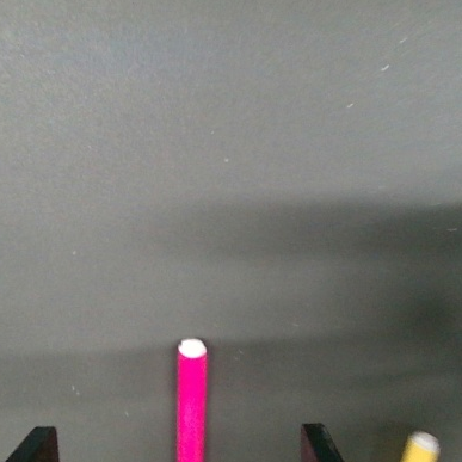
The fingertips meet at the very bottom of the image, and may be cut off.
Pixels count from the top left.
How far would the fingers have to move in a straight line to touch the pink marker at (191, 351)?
9.9 centimeters
